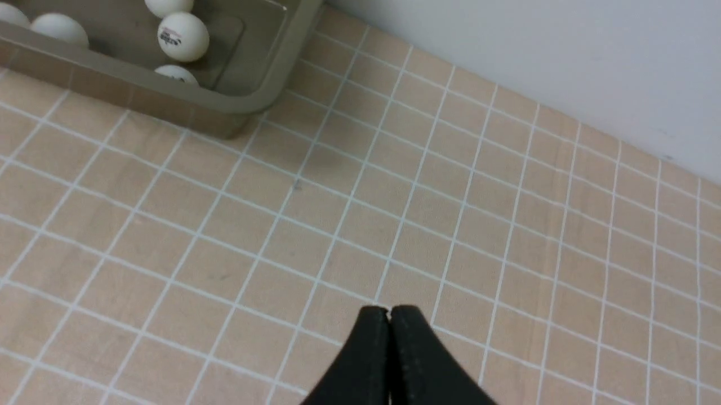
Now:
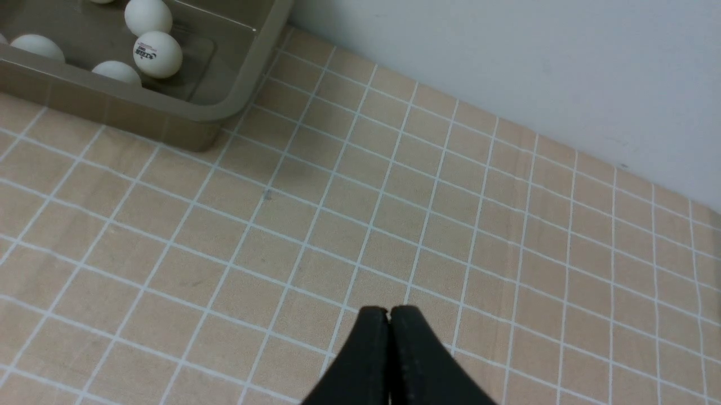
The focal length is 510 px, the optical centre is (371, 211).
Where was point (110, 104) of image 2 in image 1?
[136, 89]
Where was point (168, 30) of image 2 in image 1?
[192, 8]
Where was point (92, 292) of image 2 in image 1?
[118, 284]
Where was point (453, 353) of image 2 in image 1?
[485, 353]
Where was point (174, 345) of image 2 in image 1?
[202, 341]
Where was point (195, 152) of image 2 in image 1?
[222, 139]
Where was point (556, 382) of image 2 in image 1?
[592, 384]
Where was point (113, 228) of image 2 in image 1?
[138, 218]
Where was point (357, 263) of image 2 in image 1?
[388, 258]
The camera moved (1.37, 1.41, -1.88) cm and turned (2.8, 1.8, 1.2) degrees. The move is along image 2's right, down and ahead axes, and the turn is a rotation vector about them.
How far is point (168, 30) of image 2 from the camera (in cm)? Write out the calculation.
Match in image 1: (192, 8)
Lens distortion: small
Corrected for the turn = (192, 8) rotated by (-2.8, -1.8, -1.2) degrees = (173, 38)
Parallax in y = 38 − 30 = 8 px, too small to triangulate
Estimated depth ≈ 47.7 cm
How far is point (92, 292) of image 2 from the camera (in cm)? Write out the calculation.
Match in image 1: (118, 284)
Lens distortion: small
Corrected for the turn = (118, 284) rotated by (-2.8, -1.8, -1.2) degrees = (97, 317)
Parallax in y = 317 − 292 = 25 px
Pixels from centre = 317 − 211 = 106 px
Depth = (focal length × move down − pixels from centre × move ahead) / parallax = (510 × 1.41 − 106 × (-1.88)) / 25 = (719.1 − (-199.28)) / 25 = 918.38 / 25 = 36.7 cm
